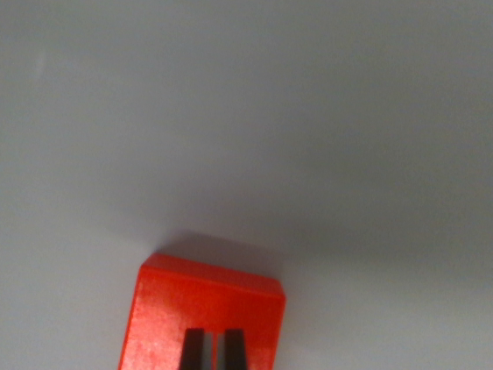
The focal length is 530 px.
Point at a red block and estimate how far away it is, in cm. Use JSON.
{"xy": [182, 295], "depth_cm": 15.7}
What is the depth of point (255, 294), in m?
0.157
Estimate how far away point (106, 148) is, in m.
0.177
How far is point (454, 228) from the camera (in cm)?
17.4
